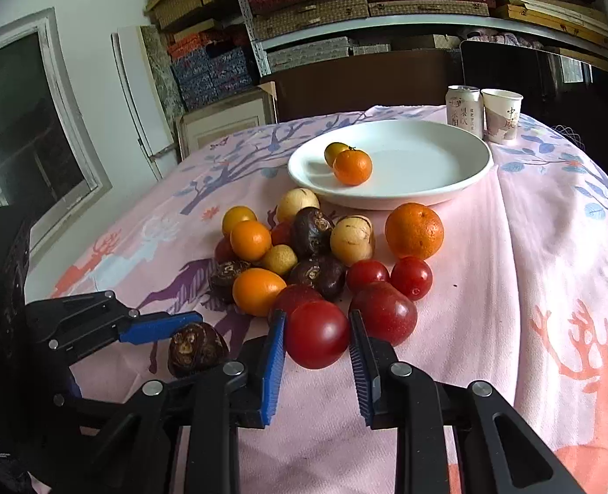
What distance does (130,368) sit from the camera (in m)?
0.18

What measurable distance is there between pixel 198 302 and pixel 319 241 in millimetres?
121

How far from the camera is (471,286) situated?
0.17m

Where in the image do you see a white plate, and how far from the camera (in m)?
(449, 187), 0.208 m

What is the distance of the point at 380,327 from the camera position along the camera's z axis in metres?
0.14

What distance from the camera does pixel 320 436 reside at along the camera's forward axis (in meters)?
0.12

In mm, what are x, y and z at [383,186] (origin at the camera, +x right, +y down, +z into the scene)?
(90, -69, 292)

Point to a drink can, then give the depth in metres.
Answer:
(462, 106), 0.320 metres

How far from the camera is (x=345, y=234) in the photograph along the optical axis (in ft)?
0.65

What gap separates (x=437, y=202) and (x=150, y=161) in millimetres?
1542

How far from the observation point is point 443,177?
0.914ft

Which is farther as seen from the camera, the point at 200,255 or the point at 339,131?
the point at 339,131

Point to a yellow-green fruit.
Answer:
(333, 151)

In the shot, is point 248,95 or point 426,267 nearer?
point 426,267

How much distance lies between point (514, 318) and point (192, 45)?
178.5 centimetres

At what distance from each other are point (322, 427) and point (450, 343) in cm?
9.1

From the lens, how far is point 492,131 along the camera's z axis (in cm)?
32.7

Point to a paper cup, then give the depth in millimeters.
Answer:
[501,116], 295 millimeters

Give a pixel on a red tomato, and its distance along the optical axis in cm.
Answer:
[316,333], 10.6 cm

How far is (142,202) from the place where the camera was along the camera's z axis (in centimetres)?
48.0

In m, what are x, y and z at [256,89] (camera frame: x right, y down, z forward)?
(-0.237, -0.762, 1.142)

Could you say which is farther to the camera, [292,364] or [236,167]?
[236,167]
